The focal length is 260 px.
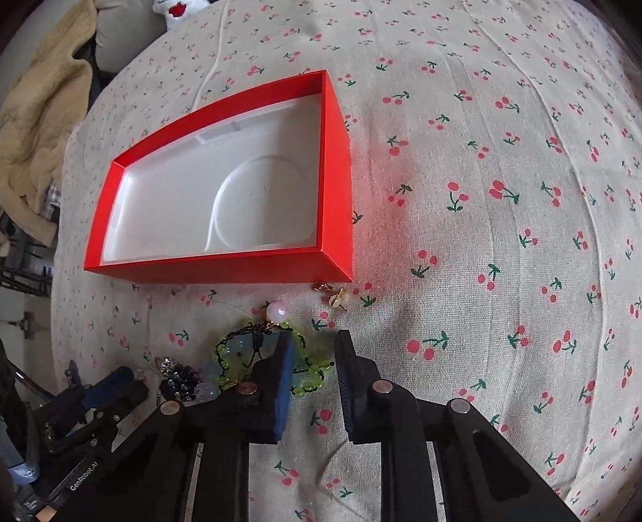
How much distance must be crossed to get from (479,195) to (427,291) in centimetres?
5.9

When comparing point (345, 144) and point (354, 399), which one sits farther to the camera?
point (345, 144)

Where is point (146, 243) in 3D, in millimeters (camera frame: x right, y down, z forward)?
(-109, -13, 134)

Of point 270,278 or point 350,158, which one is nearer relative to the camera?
point 270,278

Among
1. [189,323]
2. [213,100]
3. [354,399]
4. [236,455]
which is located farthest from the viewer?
[213,100]

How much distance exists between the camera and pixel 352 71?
15.1 centimetres

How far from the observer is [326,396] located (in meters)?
0.12

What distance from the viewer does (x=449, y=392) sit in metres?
0.10

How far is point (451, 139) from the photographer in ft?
0.40

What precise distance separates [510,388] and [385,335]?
7.0 centimetres

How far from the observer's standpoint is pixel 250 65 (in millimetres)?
183

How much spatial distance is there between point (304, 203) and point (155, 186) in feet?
0.38

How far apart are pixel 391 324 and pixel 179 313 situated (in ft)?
0.44

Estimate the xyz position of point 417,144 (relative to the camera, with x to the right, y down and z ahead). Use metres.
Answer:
(0.055, -0.067, 0.129)

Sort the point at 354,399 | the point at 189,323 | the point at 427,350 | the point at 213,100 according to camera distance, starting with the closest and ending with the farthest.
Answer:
the point at 354,399 → the point at 427,350 → the point at 189,323 → the point at 213,100

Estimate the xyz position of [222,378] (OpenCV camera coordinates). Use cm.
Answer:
(-5.4, 6.3, 12.2)

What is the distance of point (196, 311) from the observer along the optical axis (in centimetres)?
14.9

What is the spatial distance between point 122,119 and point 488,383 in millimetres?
529

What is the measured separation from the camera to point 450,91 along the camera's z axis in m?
0.13

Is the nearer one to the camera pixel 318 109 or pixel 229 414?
pixel 229 414

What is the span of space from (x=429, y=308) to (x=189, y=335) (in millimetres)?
143

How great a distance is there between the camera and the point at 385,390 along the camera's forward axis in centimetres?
7.2

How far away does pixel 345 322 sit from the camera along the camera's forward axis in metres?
0.12
